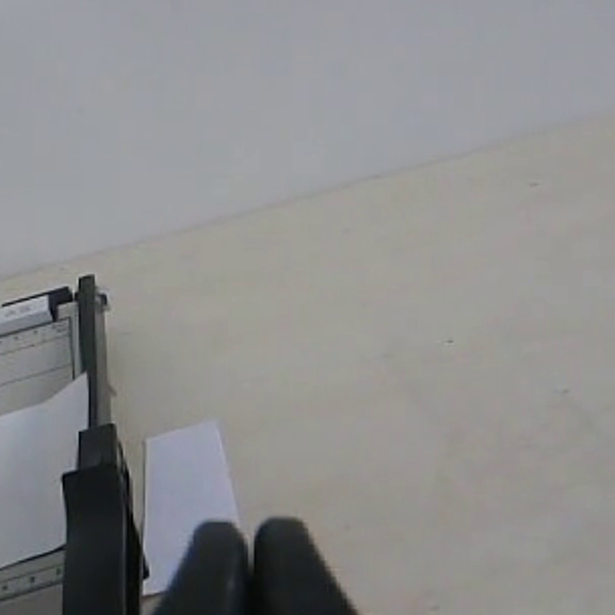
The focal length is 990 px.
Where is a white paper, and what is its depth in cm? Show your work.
Pixel: (186, 466)
Endpoints: (146, 508), (236, 508)
Span in the image = 236 - 146 = 90 px
Actual span ≈ 4.2 cm
Distance = focal length * actual span / span in the image = 990 * 4.2 / 90 = 46.2 cm
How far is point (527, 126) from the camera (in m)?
0.695
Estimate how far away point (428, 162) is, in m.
0.695
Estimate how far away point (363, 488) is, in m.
0.424
